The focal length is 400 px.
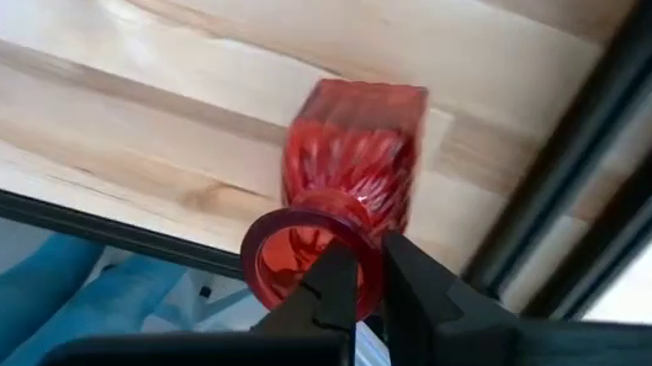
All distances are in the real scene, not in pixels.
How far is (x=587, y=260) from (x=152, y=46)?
0.27 m

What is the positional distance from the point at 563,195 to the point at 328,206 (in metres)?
0.16

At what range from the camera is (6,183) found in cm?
24.3

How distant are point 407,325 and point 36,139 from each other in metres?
0.24

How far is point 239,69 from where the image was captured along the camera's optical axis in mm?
201

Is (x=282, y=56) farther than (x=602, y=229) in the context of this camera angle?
No

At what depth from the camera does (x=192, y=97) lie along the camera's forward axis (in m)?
0.21

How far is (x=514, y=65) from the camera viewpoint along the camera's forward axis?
7.60 inches

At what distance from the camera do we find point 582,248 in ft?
0.76

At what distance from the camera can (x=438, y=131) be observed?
0.21 meters

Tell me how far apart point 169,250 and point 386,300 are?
0.668ft

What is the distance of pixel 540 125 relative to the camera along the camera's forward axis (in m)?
0.21

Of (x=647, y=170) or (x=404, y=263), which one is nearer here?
(x=404, y=263)

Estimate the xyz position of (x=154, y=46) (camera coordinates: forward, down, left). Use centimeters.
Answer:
(19.7, -6.8, 8.5)

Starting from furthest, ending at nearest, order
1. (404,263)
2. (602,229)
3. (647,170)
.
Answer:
(602,229)
(647,170)
(404,263)

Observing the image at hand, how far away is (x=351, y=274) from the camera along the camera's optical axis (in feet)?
0.26

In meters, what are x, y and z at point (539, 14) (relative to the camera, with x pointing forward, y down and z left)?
(0.180, -0.077, -0.098)

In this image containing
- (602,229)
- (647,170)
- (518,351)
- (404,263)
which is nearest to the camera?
(518,351)

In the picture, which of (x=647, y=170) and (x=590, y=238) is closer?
(x=647, y=170)

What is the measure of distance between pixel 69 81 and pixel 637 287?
343mm

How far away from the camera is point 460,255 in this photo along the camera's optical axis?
25.5cm

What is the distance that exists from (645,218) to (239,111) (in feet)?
0.73

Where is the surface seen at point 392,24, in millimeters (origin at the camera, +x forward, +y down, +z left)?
(186, -74, -31)
